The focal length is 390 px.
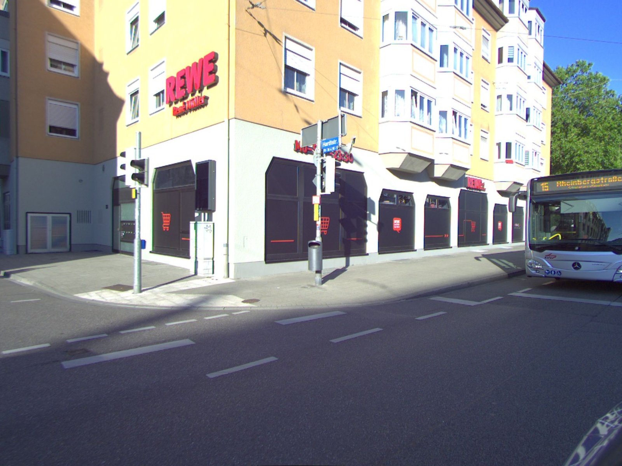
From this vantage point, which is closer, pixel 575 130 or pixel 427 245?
pixel 427 245

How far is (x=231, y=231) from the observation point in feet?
33.3

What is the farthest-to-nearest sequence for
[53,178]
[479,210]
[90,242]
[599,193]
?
1. [479,210]
2. [90,242]
3. [53,178]
4. [599,193]

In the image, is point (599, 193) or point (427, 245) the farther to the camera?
point (427, 245)

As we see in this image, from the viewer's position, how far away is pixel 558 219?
11.8 meters

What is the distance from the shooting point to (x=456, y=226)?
19860 mm

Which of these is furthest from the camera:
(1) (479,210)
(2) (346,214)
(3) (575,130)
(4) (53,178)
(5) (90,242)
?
(3) (575,130)

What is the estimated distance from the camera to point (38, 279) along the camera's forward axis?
382 inches

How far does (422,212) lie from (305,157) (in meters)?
7.56

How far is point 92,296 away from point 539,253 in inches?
432

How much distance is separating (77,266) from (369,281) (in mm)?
9261

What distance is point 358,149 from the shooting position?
546 inches

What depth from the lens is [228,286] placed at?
354 inches

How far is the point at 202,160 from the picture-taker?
10.7m

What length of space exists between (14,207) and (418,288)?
56.1ft

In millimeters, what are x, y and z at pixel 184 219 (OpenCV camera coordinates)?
(-4016, -417, 12169)

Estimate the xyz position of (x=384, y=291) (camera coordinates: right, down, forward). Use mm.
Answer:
(1708, 1300, 9031)

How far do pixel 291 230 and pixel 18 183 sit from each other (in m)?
13.0

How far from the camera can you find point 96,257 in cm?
1472

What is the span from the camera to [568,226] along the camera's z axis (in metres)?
12.3

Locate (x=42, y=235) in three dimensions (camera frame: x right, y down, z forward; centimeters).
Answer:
(-1203, 9, 1695)

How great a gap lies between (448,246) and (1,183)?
2348 centimetres

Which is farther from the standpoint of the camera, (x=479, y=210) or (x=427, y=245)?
(x=479, y=210)
